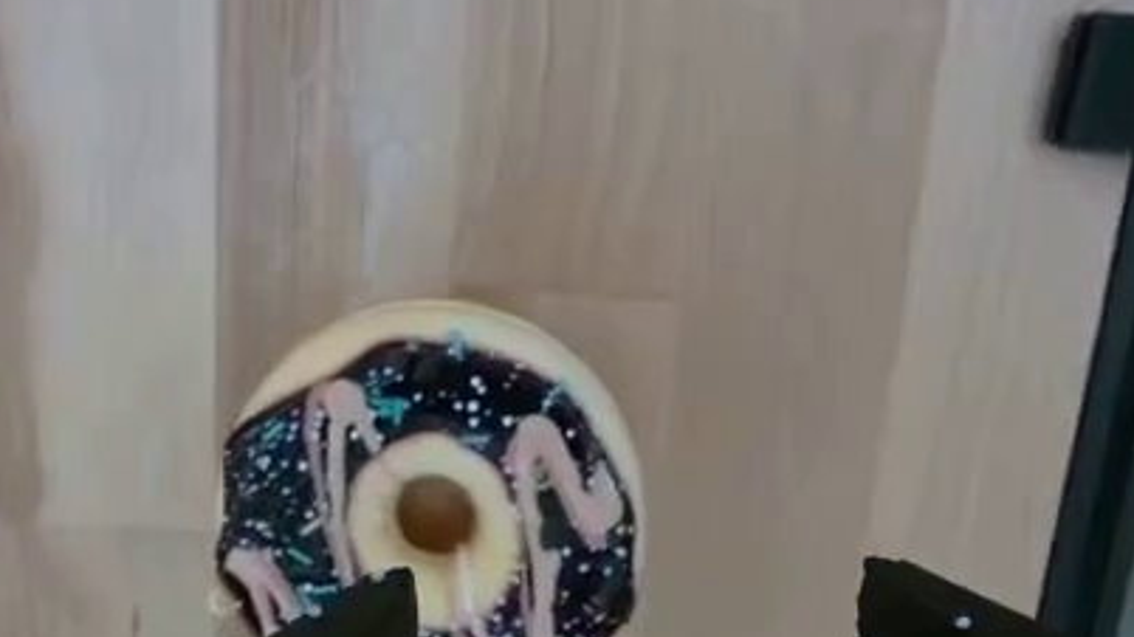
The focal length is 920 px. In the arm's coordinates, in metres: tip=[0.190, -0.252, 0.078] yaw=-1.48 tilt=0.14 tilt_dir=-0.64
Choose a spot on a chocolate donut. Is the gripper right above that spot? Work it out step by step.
Chocolate donut: at (430, 446)
Spot straight below the gripper: (571, 451)
Offset right in the image ~ -0.025 m
Offset up in the image ~ 0.001 m
Image right, in the arm's axes = (cos(yaw), sin(yaw)) = (cos(-1.48), sin(-1.48)) = (0.091, -0.996)
Image up, in the arm's axes = (-sin(yaw), cos(yaw)) = (0.996, 0.091)
Move = offset right * image right + offset up * image up = -0.025 * (0.091, -0.996) + 0.001 * (0.996, 0.091) = (-0.001, 0.025) m
Goal = tip + move = (0.190, -0.252) + (-0.001, 0.025) = (0.189, -0.227) m
Distance to move = sqrt((-0.001)**2 + 0.025**2) = 0.025 m
Lined up (within 0.02 m)? 0.025 >= 0.02, so no
